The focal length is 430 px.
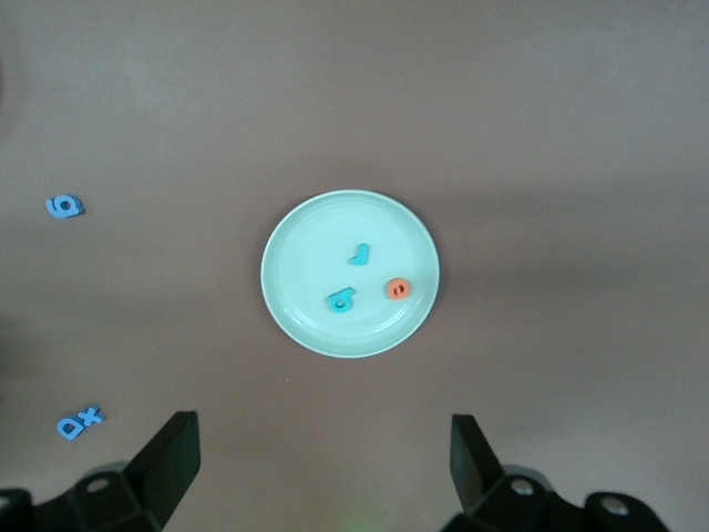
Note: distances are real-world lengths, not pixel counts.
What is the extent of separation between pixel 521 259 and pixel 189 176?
0.388 meters

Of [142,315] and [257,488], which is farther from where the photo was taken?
[257,488]

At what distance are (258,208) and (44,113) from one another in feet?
0.787

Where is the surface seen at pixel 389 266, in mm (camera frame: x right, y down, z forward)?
(37, -1, 496)

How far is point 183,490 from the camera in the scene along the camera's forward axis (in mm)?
135

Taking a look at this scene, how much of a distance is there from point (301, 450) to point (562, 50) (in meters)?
0.571

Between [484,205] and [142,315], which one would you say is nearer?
[484,205]

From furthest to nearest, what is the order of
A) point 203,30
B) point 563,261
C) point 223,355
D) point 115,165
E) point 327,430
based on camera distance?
point 327,430 > point 223,355 > point 563,261 > point 115,165 > point 203,30

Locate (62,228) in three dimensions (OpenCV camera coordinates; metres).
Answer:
(-0.335, -0.044, 0.483)

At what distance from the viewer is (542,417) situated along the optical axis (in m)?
0.571

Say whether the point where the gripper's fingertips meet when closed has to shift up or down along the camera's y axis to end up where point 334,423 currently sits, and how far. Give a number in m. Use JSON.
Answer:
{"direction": "down", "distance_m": 0.148}

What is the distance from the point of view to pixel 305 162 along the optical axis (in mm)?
464

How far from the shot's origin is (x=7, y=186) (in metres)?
0.467

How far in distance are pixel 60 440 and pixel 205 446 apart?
7.70 inches

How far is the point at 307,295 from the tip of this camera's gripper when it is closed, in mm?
345

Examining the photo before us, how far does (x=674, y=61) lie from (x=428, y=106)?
255mm

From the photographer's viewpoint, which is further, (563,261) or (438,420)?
(438,420)

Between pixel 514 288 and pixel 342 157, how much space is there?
0.835 feet

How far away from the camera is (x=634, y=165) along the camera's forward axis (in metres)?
0.469

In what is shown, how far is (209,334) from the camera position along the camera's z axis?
1.729 ft

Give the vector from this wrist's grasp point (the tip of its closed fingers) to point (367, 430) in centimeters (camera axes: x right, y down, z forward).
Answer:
(2.4, 15.9, 41.0)

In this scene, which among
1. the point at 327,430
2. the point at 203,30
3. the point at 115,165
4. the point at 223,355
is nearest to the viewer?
the point at 203,30

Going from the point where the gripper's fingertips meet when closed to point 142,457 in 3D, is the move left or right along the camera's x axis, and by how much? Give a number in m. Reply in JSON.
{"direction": "left", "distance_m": 0.049}

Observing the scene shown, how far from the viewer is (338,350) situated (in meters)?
0.514

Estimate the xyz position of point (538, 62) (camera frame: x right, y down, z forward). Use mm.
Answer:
(186, -210, 436)

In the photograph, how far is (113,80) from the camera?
436mm

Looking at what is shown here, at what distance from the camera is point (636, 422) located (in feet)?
1.886
